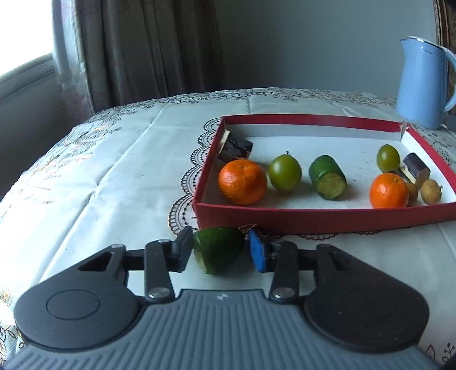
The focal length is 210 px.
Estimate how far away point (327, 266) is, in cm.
7.3
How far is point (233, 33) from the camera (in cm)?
101.3
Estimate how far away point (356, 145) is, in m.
0.266
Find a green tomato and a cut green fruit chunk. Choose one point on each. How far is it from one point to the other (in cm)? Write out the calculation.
Green tomato: pixel (284, 171), depth ~ 19.1 cm
Cut green fruit chunk: pixel (328, 179), depth ~ 17.9 cm
Gap in the image plane ~ 4.1 cm
Depth gap = 19.1 - 17.9 = 1.2 cm
Total distance = sqrt(gap in the image plane**2 + depth gap**2) = sqrt(4.1**2 + 1.2**2) = 4.3 cm
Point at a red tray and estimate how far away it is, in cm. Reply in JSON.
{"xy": [352, 140], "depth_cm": 27.5}
